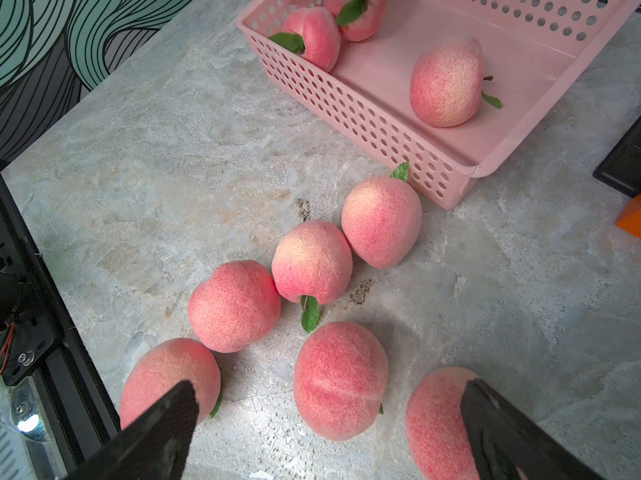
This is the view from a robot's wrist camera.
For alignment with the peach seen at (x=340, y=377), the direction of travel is right.
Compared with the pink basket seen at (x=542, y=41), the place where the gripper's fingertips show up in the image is lower.
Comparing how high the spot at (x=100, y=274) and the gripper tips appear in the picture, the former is higher.
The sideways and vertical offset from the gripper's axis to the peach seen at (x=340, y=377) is 0.011 m right and 0.078 m down.
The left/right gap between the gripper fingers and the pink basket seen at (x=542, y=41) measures 0.257 m right.
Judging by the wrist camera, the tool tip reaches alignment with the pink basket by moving up.
